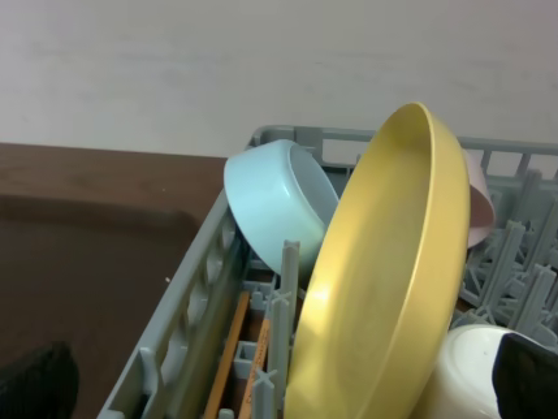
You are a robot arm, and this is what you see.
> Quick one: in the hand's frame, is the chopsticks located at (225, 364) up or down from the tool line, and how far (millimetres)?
131 millimeters down.
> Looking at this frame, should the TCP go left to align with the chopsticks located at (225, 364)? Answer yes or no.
Yes.
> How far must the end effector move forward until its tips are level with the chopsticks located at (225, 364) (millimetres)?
Approximately 140 millimeters.
